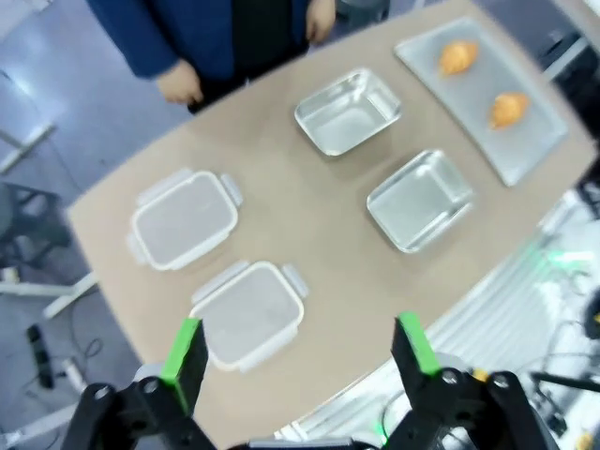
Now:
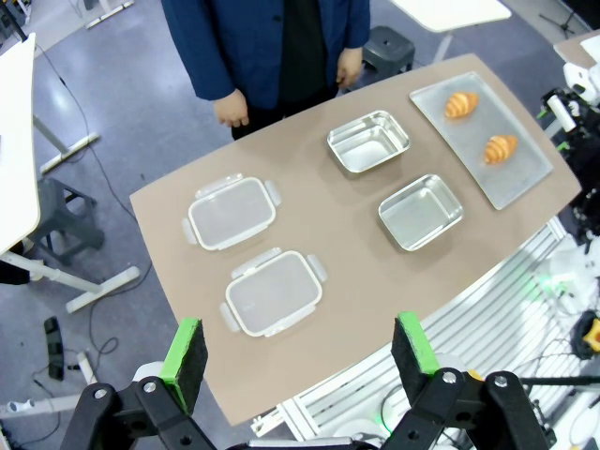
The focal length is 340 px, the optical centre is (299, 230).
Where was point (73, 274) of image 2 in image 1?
[44, 279]
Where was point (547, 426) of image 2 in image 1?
[558, 415]
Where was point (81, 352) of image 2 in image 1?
[67, 358]
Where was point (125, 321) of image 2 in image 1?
[105, 320]
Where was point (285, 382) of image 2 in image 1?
[271, 417]
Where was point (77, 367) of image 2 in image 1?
[65, 374]
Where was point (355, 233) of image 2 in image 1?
[339, 232]
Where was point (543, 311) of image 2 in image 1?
[553, 293]
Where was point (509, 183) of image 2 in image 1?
[519, 152]
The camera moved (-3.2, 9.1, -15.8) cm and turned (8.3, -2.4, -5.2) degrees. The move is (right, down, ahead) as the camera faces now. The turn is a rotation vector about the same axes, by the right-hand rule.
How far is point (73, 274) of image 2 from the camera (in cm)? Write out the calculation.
Match in image 1: (44, 279)
Lens distortion: too large to triangulate
Depth by eye: about 162.5 cm
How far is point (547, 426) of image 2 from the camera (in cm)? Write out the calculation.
Match in image 1: (558, 415)
Lens distortion: too large to triangulate
Depth by eye: about 67.9 cm
